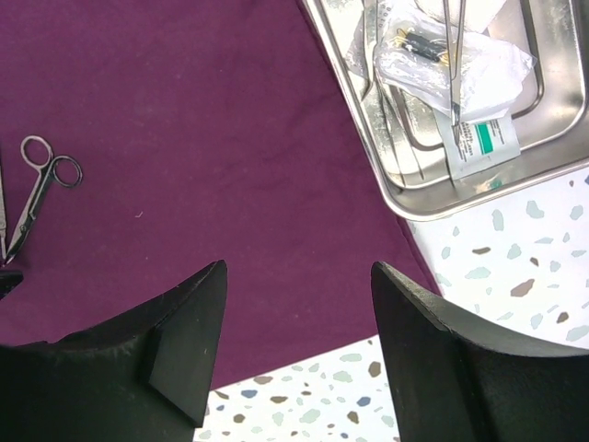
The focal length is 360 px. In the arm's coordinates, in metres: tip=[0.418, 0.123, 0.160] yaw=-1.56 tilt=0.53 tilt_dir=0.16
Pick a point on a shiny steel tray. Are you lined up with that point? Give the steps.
Shiny steel tray: at (548, 28)
Spot straight below the gripper: (316, 187)
Error right in the image ≈ 0.148 m
Error up in the image ≈ 0.108 m
Image right, in the arm's axes = (cos(yaw), sin(yaw)) = (cos(-1.56), sin(-1.56)) = (0.011, -1.000)
Image up, in the arm's axes = (-sin(yaw), cos(yaw)) = (1.000, 0.011)
Move = error right × image right + error up × image up = 0.148 × (0.011, -1.000) + 0.108 × (1.000, 0.011) = (0.110, -0.147) m
Goal = tip + move = (0.418, 0.123) + (0.110, -0.147) = (0.528, -0.024) m
Distance to move = √(0.110² + (-0.147)²) = 0.184 m
Lined up (within 0.02 m)? 0.184 ≥ 0.02, so no
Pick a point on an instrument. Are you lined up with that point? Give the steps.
Instrument: at (48, 169)
Spot straight below the gripper: (316, 187)
Error right in the image ≈ -0.223 m
Error up in the image ≈ 0.011 m
Image right, in the arm's axes = (cos(yaw), sin(yaw)) = (cos(-1.56), sin(-1.56)) = (0.011, -1.000)
Image up, in the arm's axes = (-sin(yaw), cos(yaw)) = (1.000, 0.011)
Move = error right × image right + error up × image up = -0.223 × (0.011, -1.000) + 0.011 × (1.000, 0.011) = (0.009, 0.223) m
Goal = tip + move = (0.418, 0.123) + (0.009, 0.223) = (0.427, 0.346) m
Distance to move = √(0.009² + 0.223²) = 0.223 m
Lined up (within 0.02 m)? 0.223 ≥ 0.02, so no
